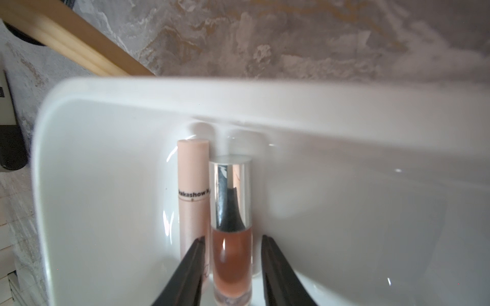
Prompt: The pale pink tube at (192, 190) — how far ahead of the fingertips along the approach axis in meters? Number only.
Response: 0.013

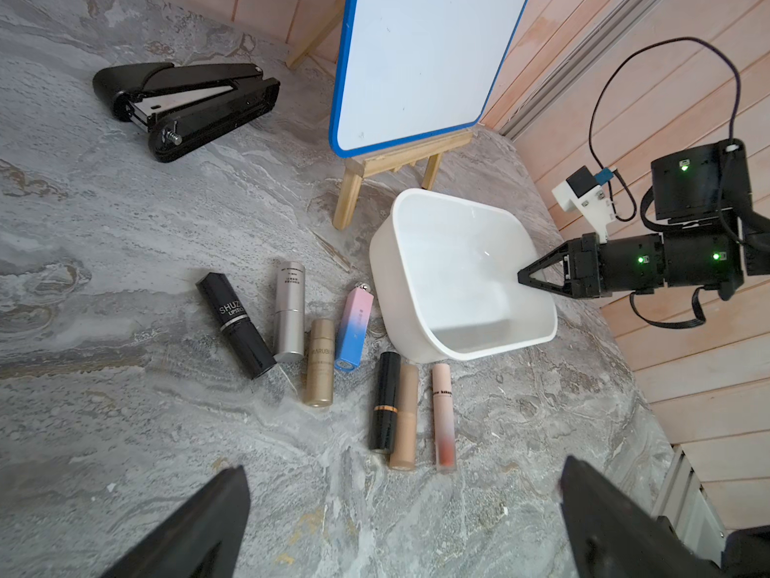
Prompt: The pink gloss at (442, 414) — how far ahead of the fingertips along the approach axis in meters? Number only.
Response: 0.165

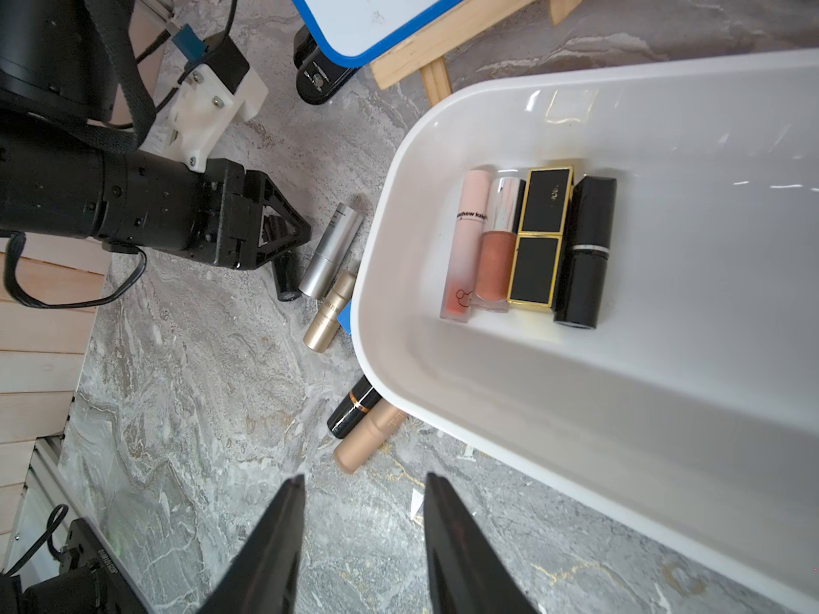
Prompt: The tan tube at (367, 434) — how far ahead of the fingertips along the approach axis in meters? Number only.
Response: 0.112

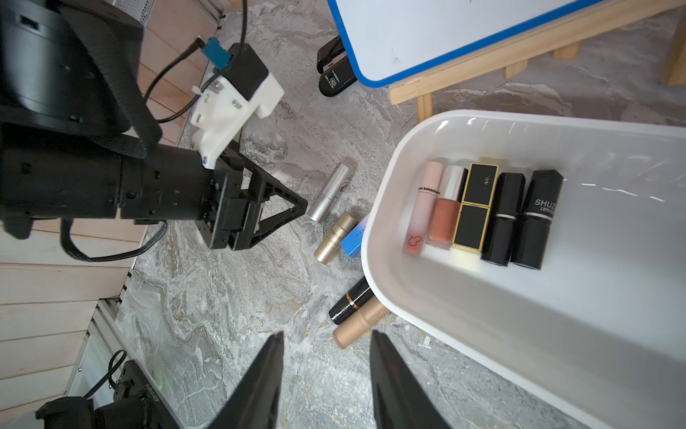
Prompt: The storage box at (612, 156) — how far ahead of the fingertips along the approach axis in meters? Number only.
Response: 0.106

